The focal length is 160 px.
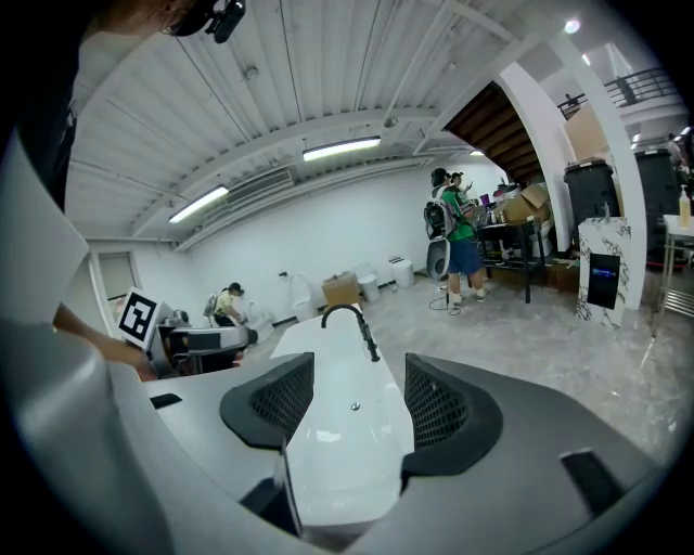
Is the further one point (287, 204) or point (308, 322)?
point (287, 204)

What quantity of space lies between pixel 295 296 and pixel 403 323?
2.219m

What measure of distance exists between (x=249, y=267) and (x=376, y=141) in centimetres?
338.1

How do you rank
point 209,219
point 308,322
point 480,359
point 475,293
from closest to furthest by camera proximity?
point 480,359 → point 308,322 → point 475,293 → point 209,219

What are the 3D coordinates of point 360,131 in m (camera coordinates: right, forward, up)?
(0.066, 2.130, 2.335)

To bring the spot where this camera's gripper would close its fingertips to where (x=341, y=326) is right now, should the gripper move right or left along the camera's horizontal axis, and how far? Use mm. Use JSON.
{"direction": "left", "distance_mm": 114}

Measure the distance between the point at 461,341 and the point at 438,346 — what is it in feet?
0.707

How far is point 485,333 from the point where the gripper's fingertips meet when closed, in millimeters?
1726

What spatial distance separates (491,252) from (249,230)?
450.0 cm

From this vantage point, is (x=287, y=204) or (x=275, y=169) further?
(x=287, y=204)

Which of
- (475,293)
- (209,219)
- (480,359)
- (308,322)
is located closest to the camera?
(480,359)

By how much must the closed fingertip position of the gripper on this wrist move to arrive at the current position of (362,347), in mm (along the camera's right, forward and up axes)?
(43, 789, -354)

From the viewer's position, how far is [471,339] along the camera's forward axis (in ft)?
4.150

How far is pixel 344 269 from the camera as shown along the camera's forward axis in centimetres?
352.6

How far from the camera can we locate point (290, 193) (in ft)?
9.155

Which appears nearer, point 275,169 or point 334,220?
point 275,169

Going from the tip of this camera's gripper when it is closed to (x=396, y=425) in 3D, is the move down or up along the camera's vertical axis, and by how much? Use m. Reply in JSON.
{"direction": "down", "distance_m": 0.396}

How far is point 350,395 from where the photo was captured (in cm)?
101.1

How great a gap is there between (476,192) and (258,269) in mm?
5928

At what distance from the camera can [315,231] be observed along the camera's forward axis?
3.318m

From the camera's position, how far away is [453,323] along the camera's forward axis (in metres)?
1.596

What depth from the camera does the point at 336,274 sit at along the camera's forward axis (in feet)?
11.517

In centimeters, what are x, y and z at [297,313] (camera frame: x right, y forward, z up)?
(-110.0, 293.1, -69.9)

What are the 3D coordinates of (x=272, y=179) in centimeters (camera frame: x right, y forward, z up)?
(-140.8, 234.7, 163.9)

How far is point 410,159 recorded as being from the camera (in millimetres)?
2987

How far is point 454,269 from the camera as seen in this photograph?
5.724ft

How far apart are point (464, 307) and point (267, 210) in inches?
150.04
